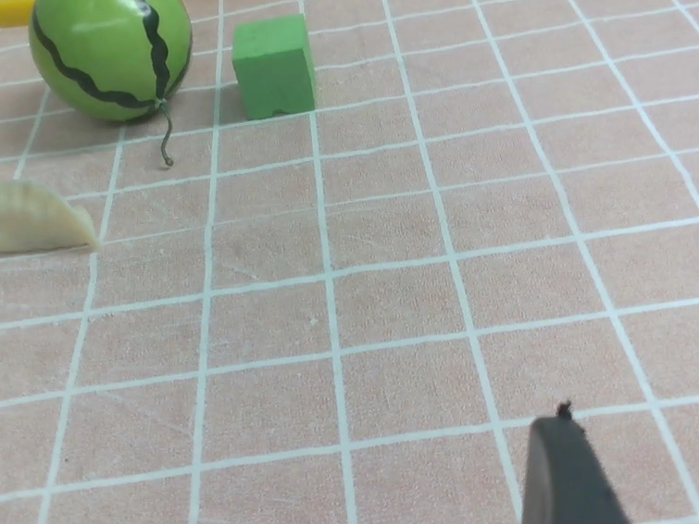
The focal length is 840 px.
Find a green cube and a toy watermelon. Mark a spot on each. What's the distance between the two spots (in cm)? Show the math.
Green cube: at (270, 41), depth ~ 40.6 cm
Toy watermelon: at (110, 22), depth ~ 38.6 cm
Difference across the image ~ 7.2 cm
Depth difference = 40.6 - 38.6 = 2.0 cm
Straight-line distance = sqrt(difference across the image**2 + depth difference**2) = sqrt(7.2**2 + 2.0**2) = 7.5 cm
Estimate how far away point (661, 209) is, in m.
0.328
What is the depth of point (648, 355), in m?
0.279
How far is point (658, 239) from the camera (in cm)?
31.6
